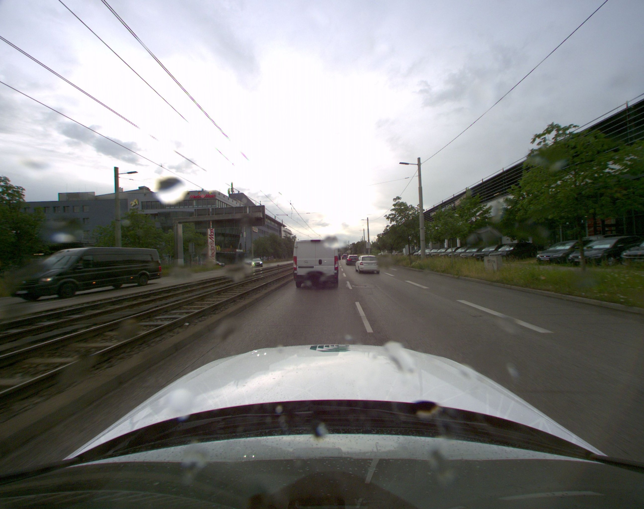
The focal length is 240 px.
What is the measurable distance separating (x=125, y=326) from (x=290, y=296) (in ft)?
15.6

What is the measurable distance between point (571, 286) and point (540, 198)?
3.23 meters

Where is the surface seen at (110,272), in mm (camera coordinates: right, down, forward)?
(-12408, 1112, 13855)

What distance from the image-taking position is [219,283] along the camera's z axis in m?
13.7

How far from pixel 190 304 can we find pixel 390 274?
13.8m

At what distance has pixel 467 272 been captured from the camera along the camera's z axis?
46.8ft

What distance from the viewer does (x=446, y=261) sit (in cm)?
1867

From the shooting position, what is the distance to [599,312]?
5.90 meters

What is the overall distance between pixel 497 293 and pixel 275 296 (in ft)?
26.8

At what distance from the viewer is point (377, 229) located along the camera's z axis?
216 ft

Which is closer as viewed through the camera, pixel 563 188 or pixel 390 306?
pixel 390 306

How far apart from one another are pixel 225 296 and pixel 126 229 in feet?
89.8

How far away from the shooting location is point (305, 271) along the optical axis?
10014 millimetres

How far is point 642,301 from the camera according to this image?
19.3ft

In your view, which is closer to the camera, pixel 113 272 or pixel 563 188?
pixel 563 188

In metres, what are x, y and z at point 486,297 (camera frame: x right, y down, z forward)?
(5.39, 1.49, 8.10)

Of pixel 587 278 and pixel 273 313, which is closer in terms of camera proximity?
pixel 273 313

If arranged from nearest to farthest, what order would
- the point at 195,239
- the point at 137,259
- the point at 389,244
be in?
the point at 137,259, the point at 389,244, the point at 195,239

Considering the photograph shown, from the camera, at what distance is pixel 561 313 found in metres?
5.88

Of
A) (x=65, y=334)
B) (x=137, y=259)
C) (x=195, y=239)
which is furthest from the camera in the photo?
(x=195, y=239)

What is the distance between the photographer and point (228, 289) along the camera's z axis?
11.4 metres

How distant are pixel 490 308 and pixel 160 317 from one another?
9.03 metres

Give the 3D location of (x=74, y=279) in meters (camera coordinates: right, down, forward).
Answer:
(-12.60, 1.30, 12.07)
